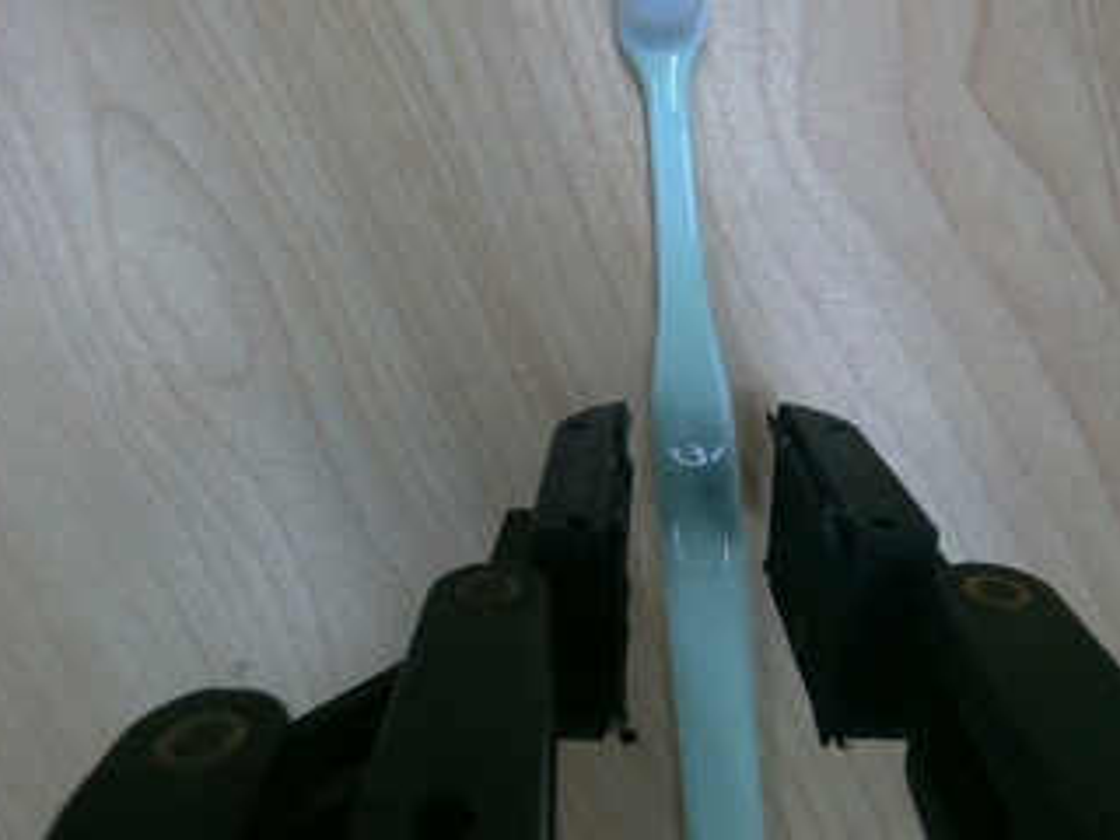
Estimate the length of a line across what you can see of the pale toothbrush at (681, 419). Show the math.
True span ~ 1.2 cm
Edges: (653, 422), (733, 416)
Span in pixels = sqrt((733 - 653)**2 + (422 - 416)**2) = 80 px
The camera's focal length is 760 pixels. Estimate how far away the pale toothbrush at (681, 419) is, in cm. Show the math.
Distance from the camera = focal length * true span / span in pixels = 760 * 1.2 / 80 = 11.4 cm
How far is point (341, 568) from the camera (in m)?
0.122
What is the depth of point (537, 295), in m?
0.114
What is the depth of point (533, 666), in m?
0.061
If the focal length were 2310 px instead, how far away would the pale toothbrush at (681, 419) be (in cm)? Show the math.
Distance from the camera = focal length * true span / span in pixels = 2310 * 1.2 / 80 = 34.6 cm
